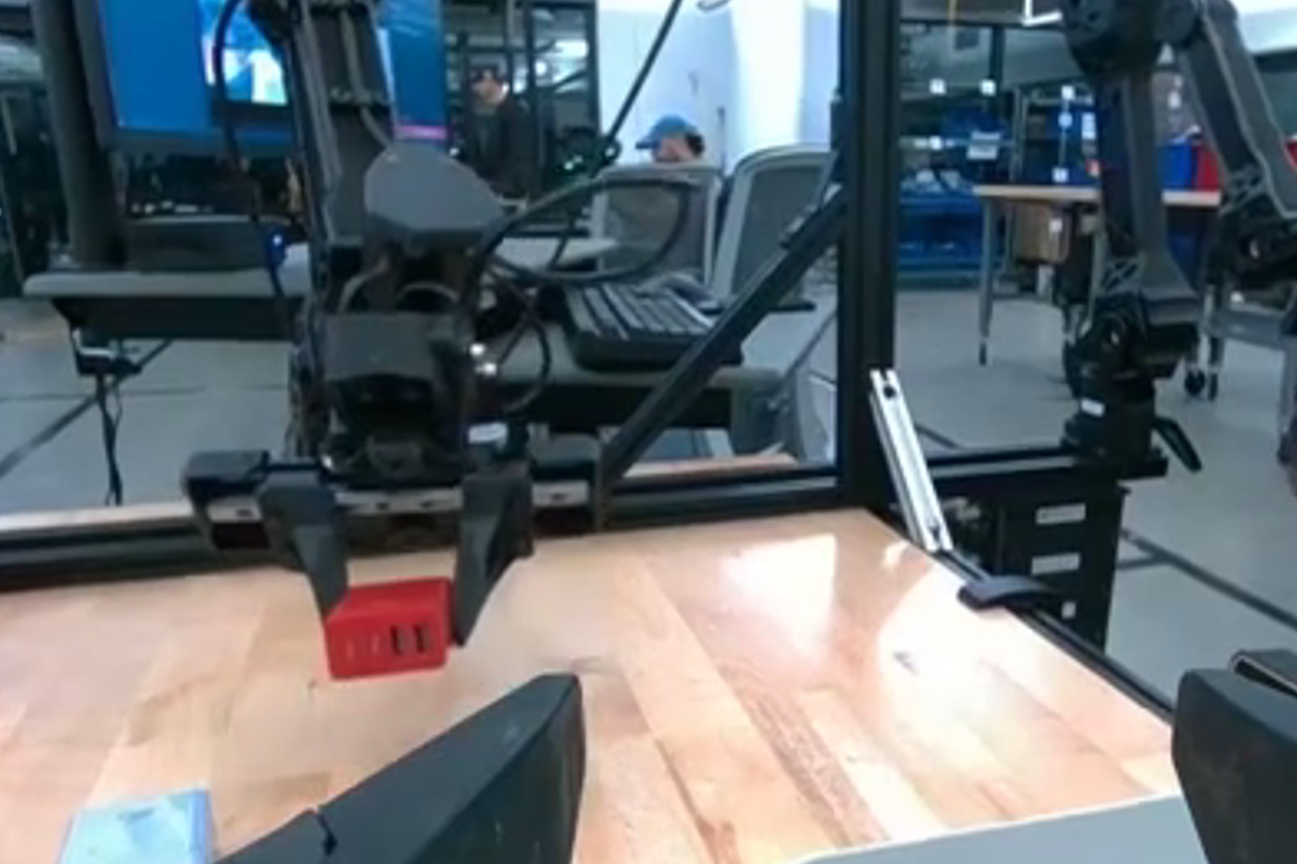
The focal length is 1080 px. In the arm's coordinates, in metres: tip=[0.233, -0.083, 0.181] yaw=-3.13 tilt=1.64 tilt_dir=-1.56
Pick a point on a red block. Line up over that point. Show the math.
Red block: pixel (388, 624)
Spot straight below the gripper: below the image
Gap right in the image ~ -0.167 m
Gap up in the image ~ 0.301 m
Image right, in the arm's axes = (cos(yaw), sin(yaw)) = (cos(-3.13), sin(-3.13)) = (-1.000, -0.012)
Image up, in the arm's axes = (-sin(yaw), cos(yaw)) = (0.012, -1.000)
Move = gap right * image right + gap up * image up = -0.167 * (-1.000, -0.012) + 0.301 * (0.012, -1.000) = (0.171, -0.299) m
Goal = tip + move = (0.233, -0.083) + (0.171, -0.299) = (0.404, -0.382) m
Length of the move = sqrt(0.171**2 + (-0.299)**2) = 0.344 m
Lined up already (within 0.02 m)? 0.344 >= 0.02, so no
